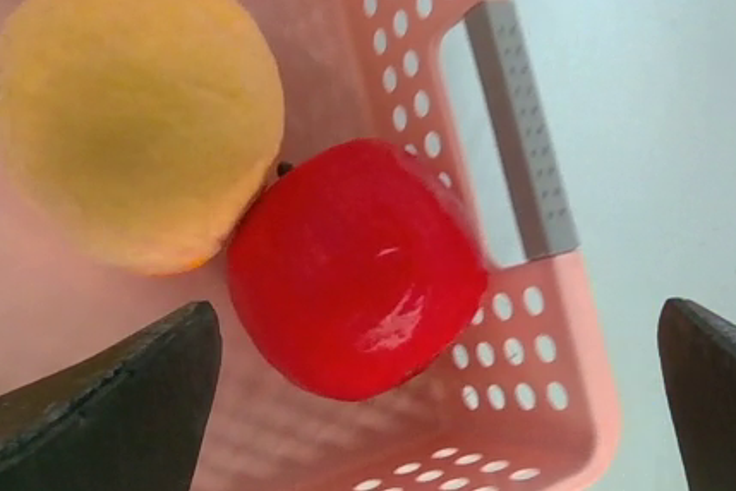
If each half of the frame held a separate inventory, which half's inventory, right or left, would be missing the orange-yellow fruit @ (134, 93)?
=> right
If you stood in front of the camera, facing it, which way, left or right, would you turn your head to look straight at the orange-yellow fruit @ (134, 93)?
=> right
